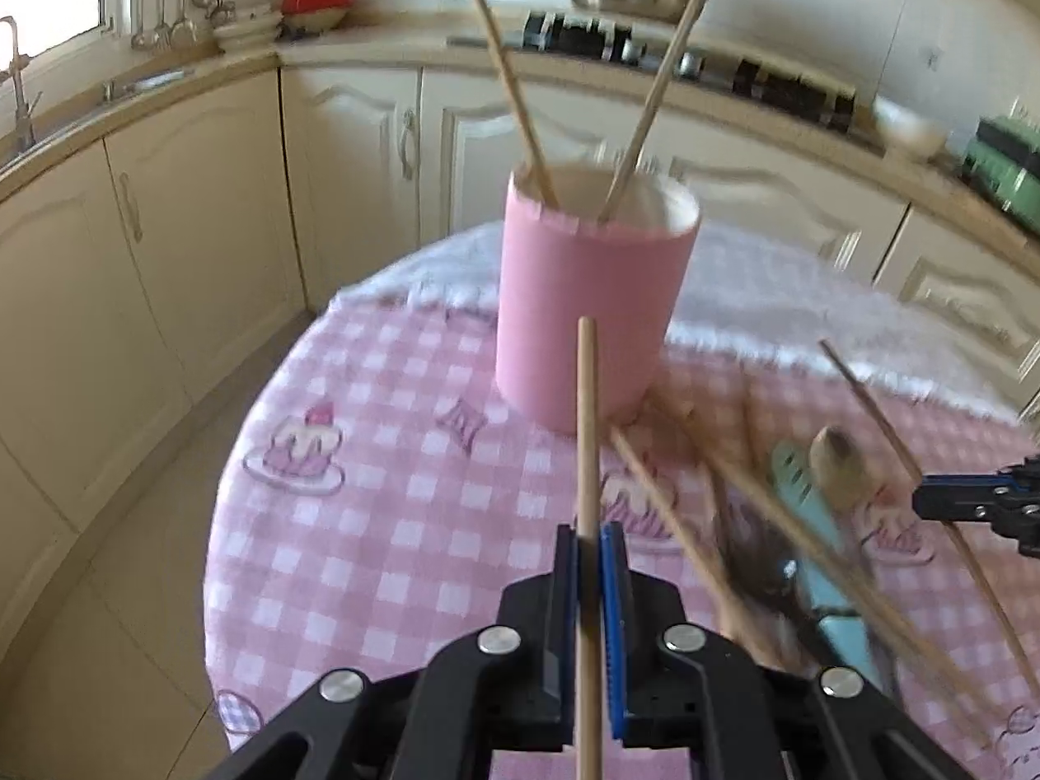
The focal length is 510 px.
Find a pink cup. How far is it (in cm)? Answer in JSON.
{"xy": [568, 268], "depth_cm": 18.4}
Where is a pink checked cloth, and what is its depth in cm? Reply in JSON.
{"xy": [384, 495], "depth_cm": 20.5}
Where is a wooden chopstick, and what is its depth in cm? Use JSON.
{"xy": [865, 399], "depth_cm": 30.5}
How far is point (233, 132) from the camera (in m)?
0.73
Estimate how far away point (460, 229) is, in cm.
90.4
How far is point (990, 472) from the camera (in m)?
0.28
